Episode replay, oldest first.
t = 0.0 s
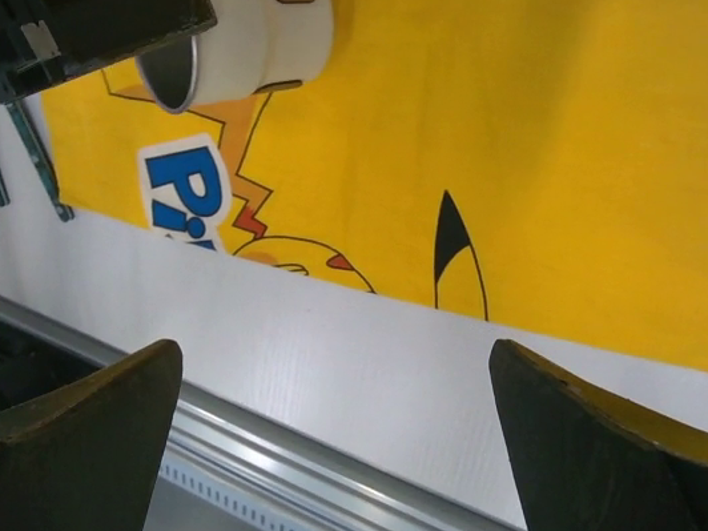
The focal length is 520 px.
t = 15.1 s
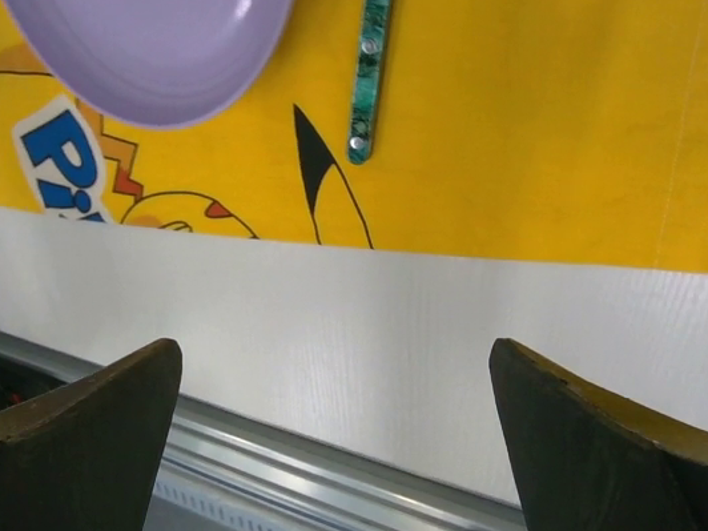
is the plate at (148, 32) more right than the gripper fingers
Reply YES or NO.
NO
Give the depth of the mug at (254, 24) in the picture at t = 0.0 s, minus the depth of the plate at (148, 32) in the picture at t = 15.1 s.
-4.9 centimeters
